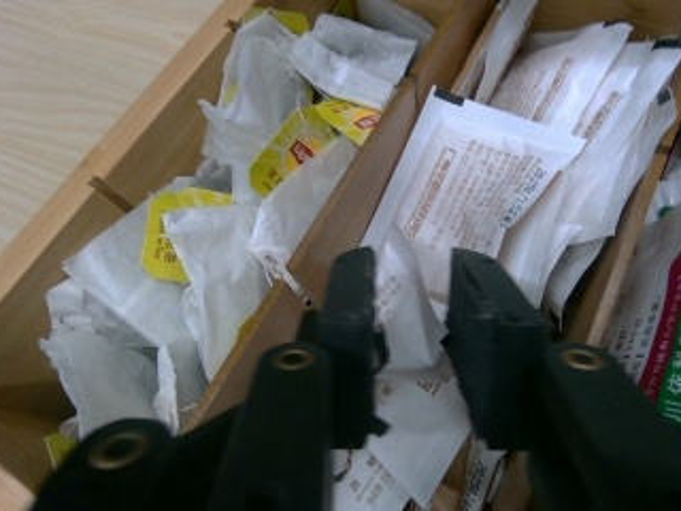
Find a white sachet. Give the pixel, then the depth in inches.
(475, 179), 5 in
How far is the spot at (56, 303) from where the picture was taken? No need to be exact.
5 in
